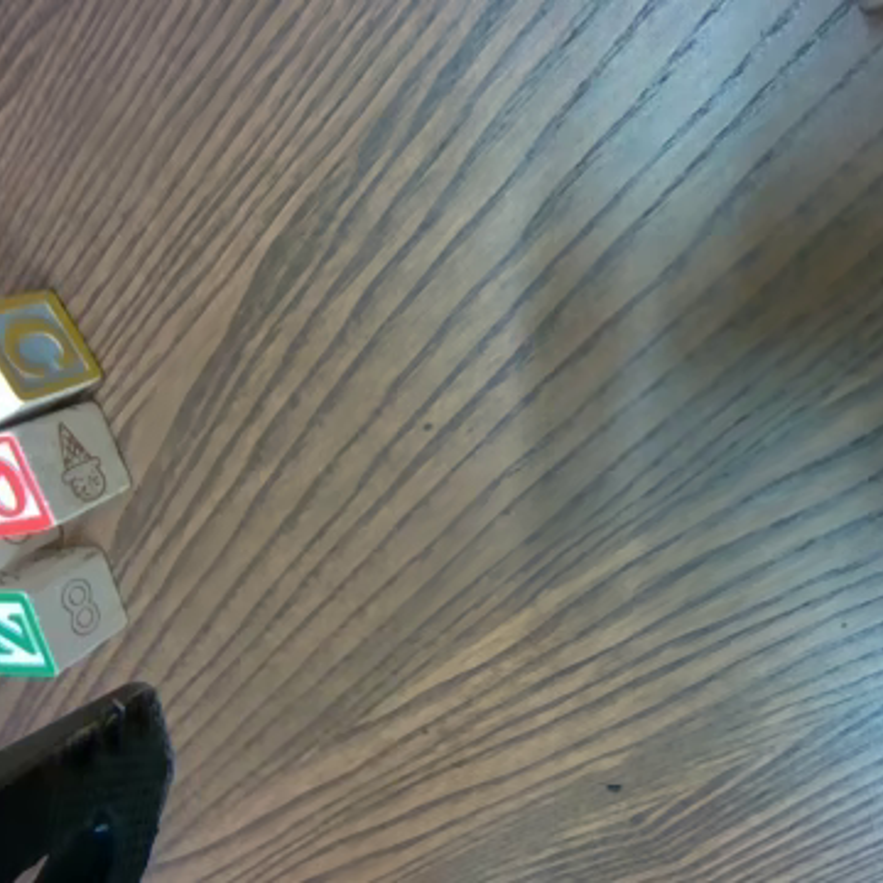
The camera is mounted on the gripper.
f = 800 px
Should the jaws be shifted right to match up with the pale block near (45, 609)? Reply YES or NO.
Answer:
NO
Should the jaws be shifted right to match up with the cream hammer-picture cube near (1, 359)? Reply YES or NO.
Answer:
NO
What's the along-axis gap between the gripper tips and the pale block near (45, 609)? Roughly is fine.
Answer:
13cm
how far do the fingers have to go forward to get to the cream hammer-picture cube near (1, 359)
Roughly is fine.
Answer:
13cm
